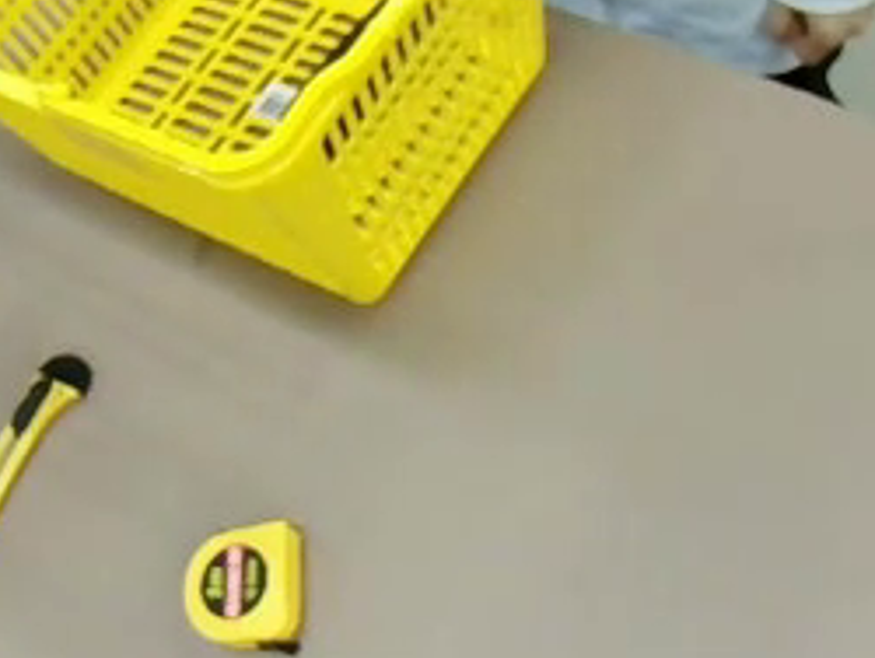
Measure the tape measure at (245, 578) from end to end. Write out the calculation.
Actual size ≈ 5.8 cm
Endpoints: (245, 530), (245, 645)
Apparent size = 645 - 530 = 115 px
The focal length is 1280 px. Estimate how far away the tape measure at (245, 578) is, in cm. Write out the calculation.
Depth = focal length * actual size / apparent size = 1280 * 5.8 / 115 = 64.6 cm
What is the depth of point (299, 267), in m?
0.668
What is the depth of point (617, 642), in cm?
58.5
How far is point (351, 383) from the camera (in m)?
0.678
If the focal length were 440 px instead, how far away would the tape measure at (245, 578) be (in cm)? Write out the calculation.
Depth = focal length * actual size / apparent size = 440 * 5.8 / 115 = 22.2 cm
